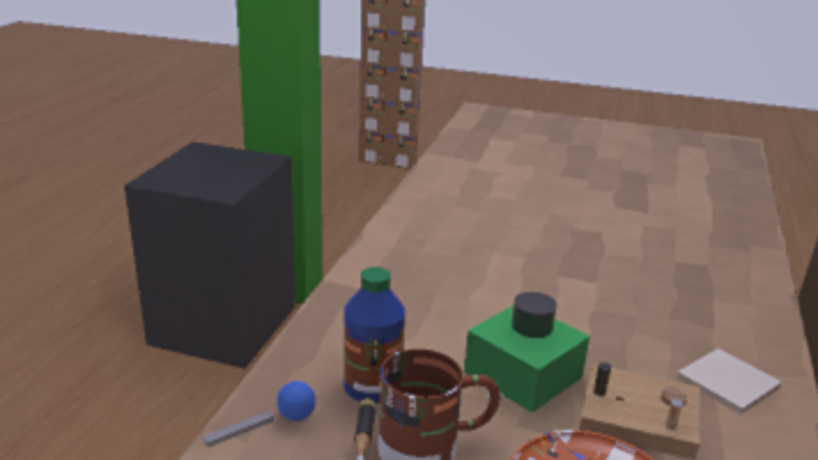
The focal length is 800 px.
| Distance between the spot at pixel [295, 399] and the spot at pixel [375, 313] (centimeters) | 11.5 |
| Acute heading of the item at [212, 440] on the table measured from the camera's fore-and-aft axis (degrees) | 52 |
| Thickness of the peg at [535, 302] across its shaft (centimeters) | 4.5 |
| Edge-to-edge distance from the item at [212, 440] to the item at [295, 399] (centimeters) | 0.7 |
